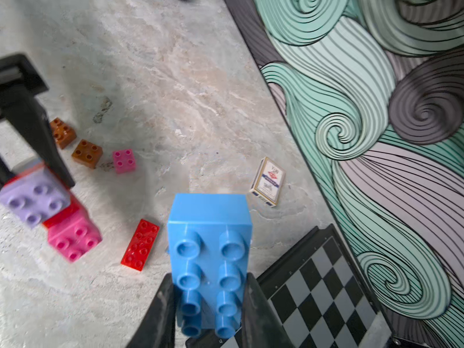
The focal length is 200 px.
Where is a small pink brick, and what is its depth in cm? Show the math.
Position in the image: (123, 161)
Opposite edges: (122, 150), (126, 172)
Apparent size = sqrt((126 - 122)^2 + (172 - 150)^2) = 22 px
Physical size: about 3.6 cm
Distance from the camera = focal length * physical size / apparent size = 200 * 3.6 / 22 = 32.7 cm
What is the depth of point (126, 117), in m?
0.367
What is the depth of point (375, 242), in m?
0.483
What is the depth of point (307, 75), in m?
0.494
